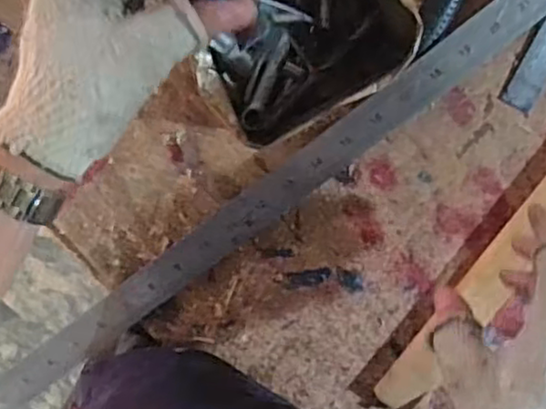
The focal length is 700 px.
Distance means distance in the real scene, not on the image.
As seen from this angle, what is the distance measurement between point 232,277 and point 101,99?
0.216 m

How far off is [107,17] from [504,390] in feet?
0.882

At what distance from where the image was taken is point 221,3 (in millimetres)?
340

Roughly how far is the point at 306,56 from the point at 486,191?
0.543 ft

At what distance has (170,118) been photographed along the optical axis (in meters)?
0.483

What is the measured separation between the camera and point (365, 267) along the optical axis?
515mm

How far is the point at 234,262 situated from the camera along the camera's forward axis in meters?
0.508

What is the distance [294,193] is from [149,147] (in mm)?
107

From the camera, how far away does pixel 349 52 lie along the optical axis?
44.7 cm

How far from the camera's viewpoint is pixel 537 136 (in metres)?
0.499

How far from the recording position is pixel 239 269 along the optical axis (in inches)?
20.06

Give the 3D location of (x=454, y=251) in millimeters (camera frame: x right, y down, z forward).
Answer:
(132, 34, 515)

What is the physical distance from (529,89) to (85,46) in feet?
1.040

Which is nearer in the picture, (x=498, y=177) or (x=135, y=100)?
(x=135, y=100)

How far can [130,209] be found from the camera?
496mm

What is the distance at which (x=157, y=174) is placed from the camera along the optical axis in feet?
1.614

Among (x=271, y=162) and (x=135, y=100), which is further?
(x=271, y=162)

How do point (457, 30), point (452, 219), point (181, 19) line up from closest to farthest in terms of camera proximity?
point (181, 19), point (457, 30), point (452, 219)

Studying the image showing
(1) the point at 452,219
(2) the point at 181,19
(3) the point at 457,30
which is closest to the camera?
(2) the point at 181,19

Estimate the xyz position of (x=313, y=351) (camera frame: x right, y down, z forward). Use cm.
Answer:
(3.0, 10.9, 53.0)

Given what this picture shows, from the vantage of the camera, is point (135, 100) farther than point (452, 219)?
No

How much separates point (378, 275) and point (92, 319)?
21.1 cm

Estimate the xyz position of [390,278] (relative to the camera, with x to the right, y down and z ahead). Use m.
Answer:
(0.086, 0.054, 0.518)
